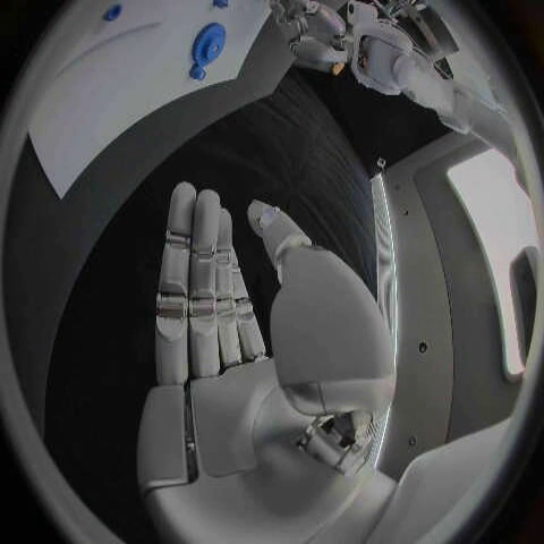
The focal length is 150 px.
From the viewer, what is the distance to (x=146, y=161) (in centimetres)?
21.1

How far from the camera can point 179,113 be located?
206 mm

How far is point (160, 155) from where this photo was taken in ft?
0.794

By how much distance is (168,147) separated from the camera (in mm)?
251
